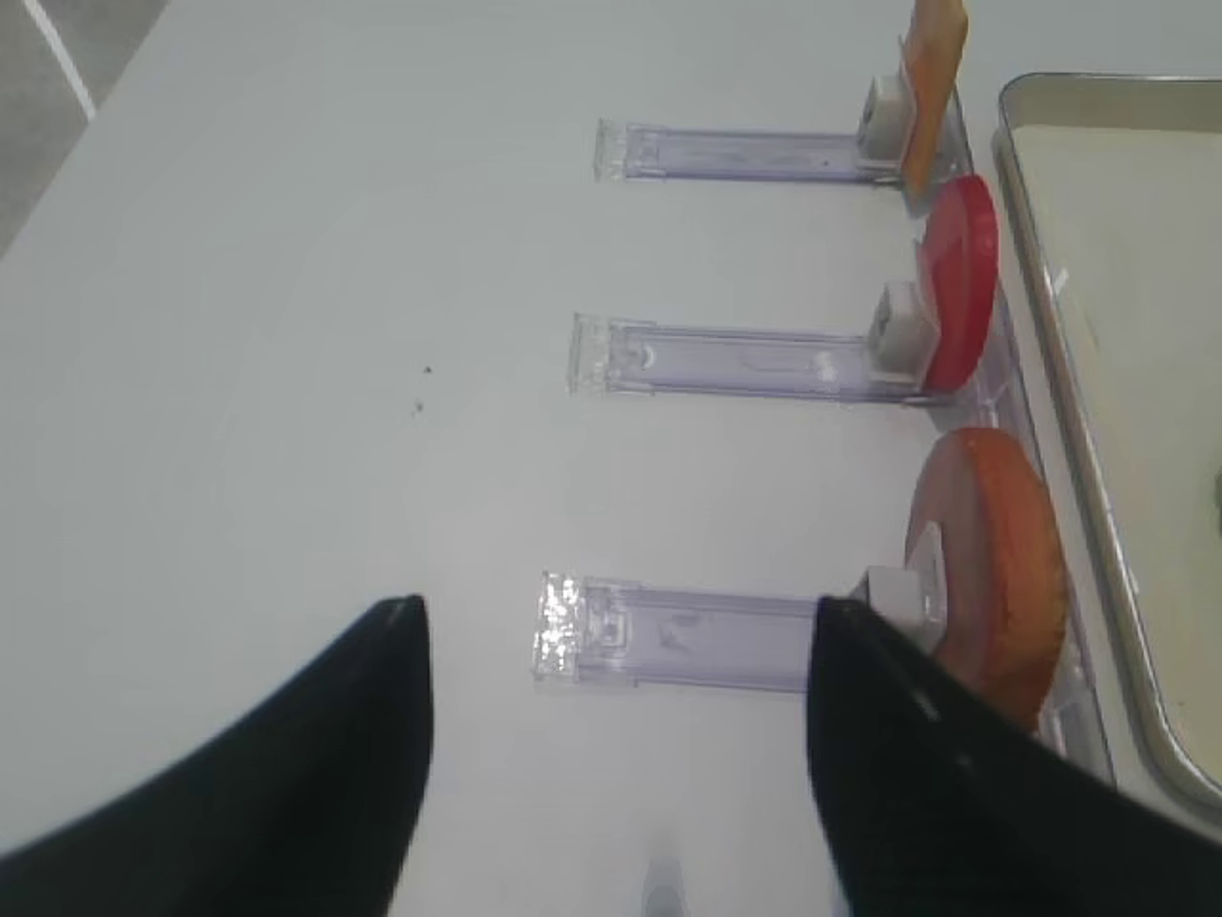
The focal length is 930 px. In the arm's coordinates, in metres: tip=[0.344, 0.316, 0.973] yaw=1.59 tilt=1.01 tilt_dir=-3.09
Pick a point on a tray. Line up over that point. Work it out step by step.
Tray: at (1110, 161)
Going straight down, the gripper lands at: (643, 893)
Gap right in the picture: about 0.220 m
Gap up in the picture: about 0.295 m
Picture right, in the arm's axes = (cos(yaw), sin(yaw)) = (cos(1.59), sin(1.59)) = (-0.019, 1.000)
Picture up, in the arm's axes = (-sin(yaw), cos(yaw)) = (-1.000, -0.019)
Move = gap right * picture right + gap up * picture up = 0.220 * (-0.019, 1.000) + 0.295 * (-1.000, -0.019) = (-0.299, 0.214) m
Goal = tip + move = (0.344, 0.316) + (-0.299, 0.214) = (0.045, 0.530) m
Length of the move = sqrt((-0.299)^2 + 0.214^2) = 0.368 m
Lined up already (within 0.02 m)? 0.368 >= 0.02, so no
